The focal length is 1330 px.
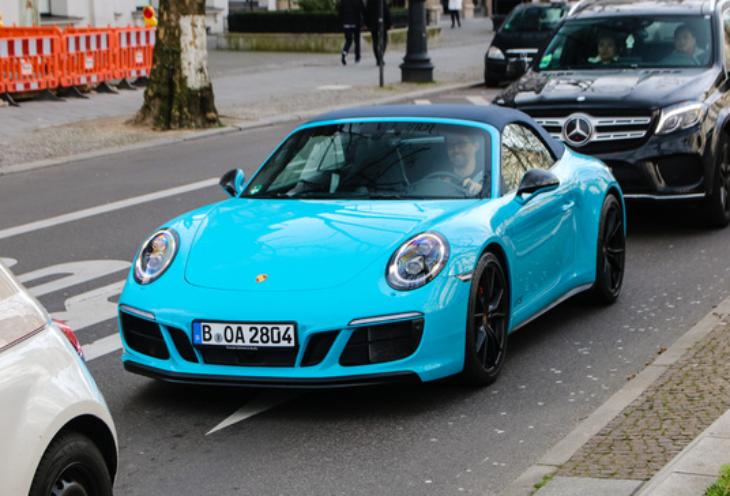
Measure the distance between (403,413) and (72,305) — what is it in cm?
322

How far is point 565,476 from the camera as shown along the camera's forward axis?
5.19m

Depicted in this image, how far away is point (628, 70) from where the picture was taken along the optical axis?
1155cm

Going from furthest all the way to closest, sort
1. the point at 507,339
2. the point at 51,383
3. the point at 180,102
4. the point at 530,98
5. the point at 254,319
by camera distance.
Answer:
the point at 180,102 > the point at 530,98 > the point at 507,339 > the point at 254,319 > the point at 51,383

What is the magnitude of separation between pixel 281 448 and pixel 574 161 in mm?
3466

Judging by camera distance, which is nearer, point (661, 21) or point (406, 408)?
point (406, 408)

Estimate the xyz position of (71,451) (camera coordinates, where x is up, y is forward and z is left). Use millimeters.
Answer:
(-617, 4018, 889)

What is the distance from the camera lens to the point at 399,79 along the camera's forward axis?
92.1 feet

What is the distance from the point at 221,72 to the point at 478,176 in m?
22.3

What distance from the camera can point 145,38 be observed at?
82.5 feet

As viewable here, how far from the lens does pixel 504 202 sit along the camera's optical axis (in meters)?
7.17

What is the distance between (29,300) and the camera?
410cm

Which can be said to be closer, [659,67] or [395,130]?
[395,130]

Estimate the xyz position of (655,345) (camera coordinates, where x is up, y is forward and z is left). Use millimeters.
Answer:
(-559, 7601, -1670)

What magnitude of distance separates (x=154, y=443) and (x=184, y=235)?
125 cm

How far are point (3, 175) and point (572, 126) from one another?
7534mm

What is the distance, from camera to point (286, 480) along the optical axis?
5495mm

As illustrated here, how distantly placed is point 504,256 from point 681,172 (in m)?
4.22

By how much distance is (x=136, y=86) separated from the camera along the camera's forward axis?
2524 centimetres

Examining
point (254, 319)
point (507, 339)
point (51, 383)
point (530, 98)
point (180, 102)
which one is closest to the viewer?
point (51, 383)

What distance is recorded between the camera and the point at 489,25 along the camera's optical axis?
51.5m

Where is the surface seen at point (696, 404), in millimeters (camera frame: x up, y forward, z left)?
(-709, 6011, -1507)
